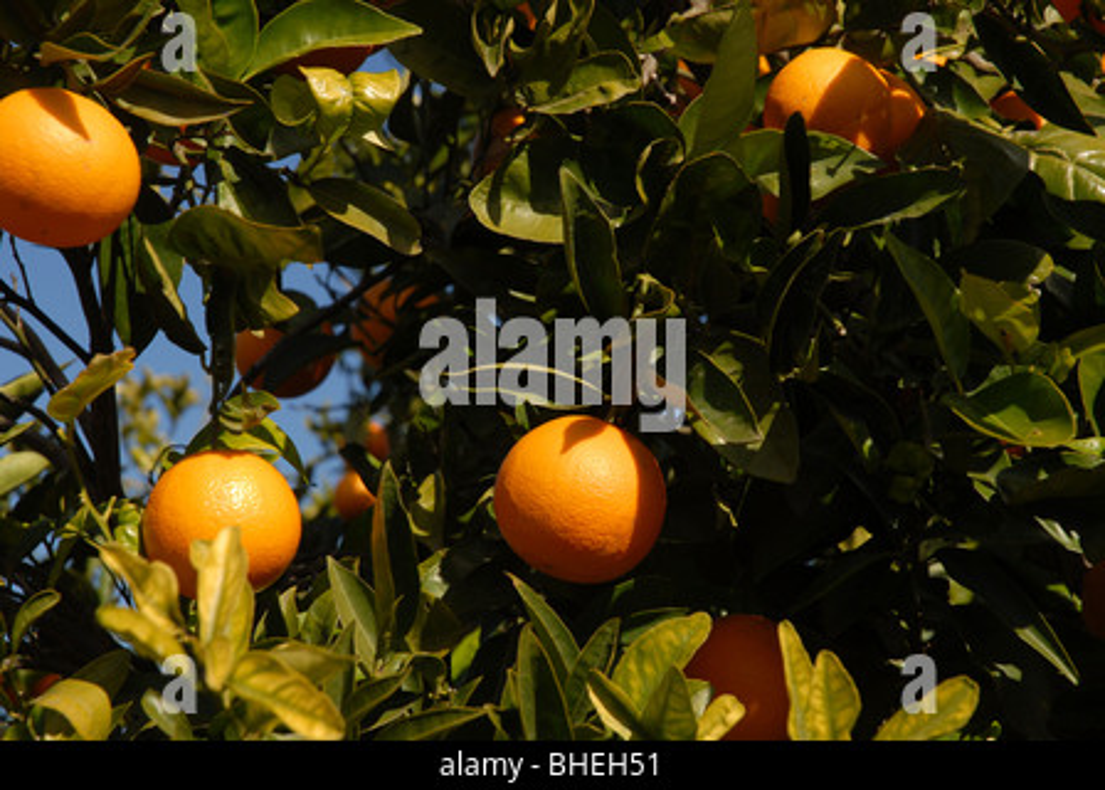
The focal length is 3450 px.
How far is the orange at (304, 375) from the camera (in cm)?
203.4
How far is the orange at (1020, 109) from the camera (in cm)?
182.5
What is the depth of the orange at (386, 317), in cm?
207.5
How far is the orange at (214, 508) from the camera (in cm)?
165.3
